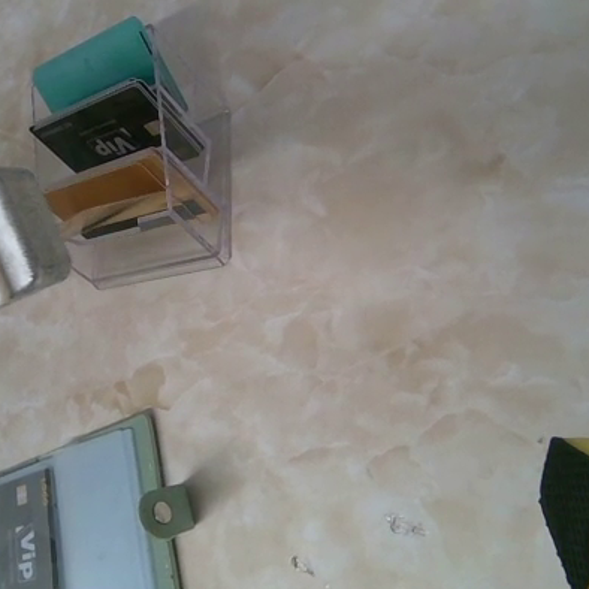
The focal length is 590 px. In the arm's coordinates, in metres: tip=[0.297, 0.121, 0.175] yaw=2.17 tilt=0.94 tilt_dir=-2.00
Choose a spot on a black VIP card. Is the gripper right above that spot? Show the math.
Black VIP card: pixel (111, 126)
Where the gripper would land: (509, 447)
Offset right in the picture ~ -0.171 m
Offset up in the picture ~ 0.165 m
Picture right, in the arm's axes = (cos(yaw), sin(yaw)) = (cos(2.17), sin(2.17)) = (-0.564, 0.826)
Picture up, in the arm's axes = (-sin(yaw), cos(yaw)) = (-0.826, -0.564)
Move = offset right * picture right + offset up * picture up = -0.171 * (-0.564, 0.826) + 0.165 * (-0.826, -0.564) = (-0.040, -0.234) m
Goal = tip + move = (0.297, 0.121) + (-0.040, -0.234) = (0.257, -0.113) m
Distance to move = sqrt((-0.040)**2 + (-0.234)**2) = 0.237 m
Lined up (within 0.02 m)? 0.237 >= 0.02, so no
